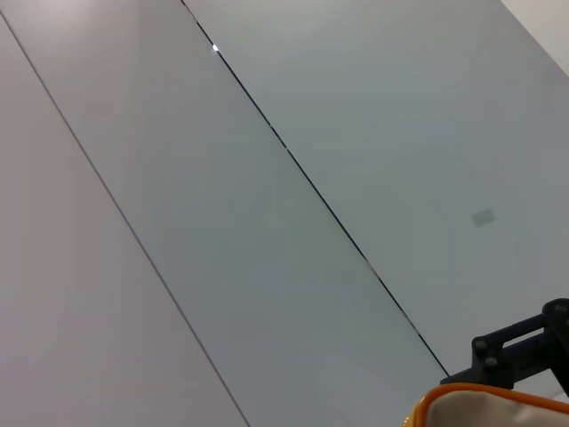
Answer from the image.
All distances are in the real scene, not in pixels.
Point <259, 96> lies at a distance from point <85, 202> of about 25.2 centimetres.
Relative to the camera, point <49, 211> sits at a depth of 61.7 centimetres.
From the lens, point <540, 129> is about 65.2 centimetres away.
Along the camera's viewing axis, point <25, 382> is 54.5 centimetres out.
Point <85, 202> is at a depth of 62.7 centimetres.
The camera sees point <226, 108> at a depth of 69.0 centimetres.
